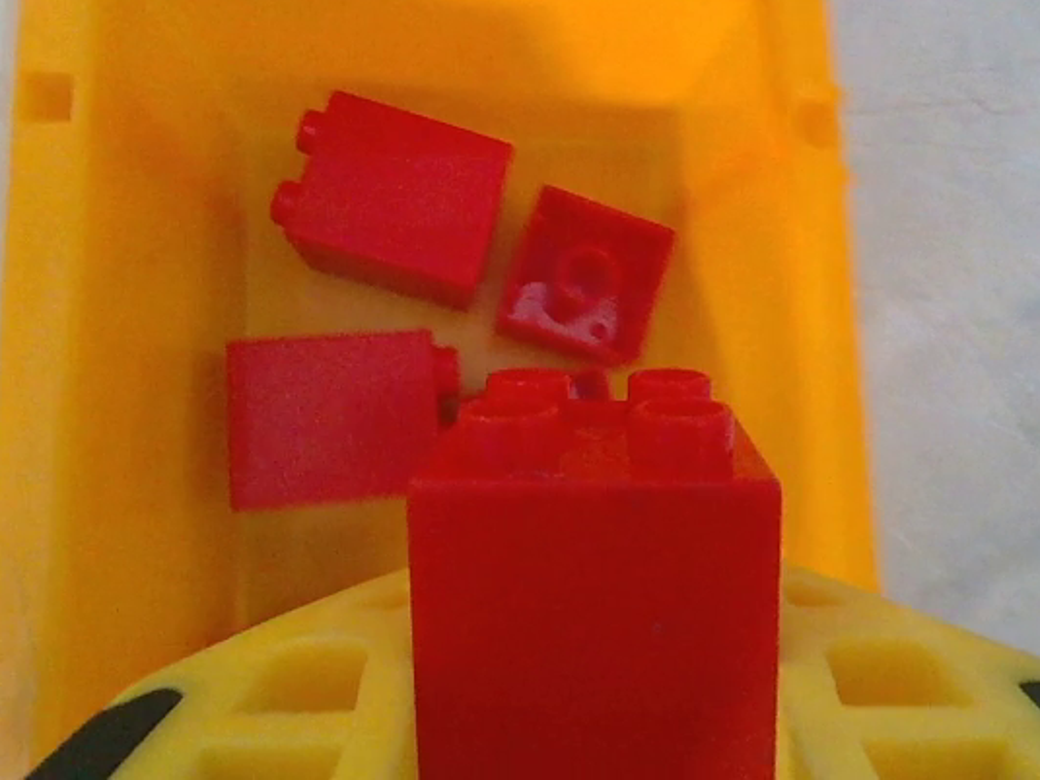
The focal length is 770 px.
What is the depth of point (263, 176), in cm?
17.6
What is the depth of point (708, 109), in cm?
16.7
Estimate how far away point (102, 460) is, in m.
0.11
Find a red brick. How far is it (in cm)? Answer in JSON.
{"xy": [593, 605], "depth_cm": 6.0}
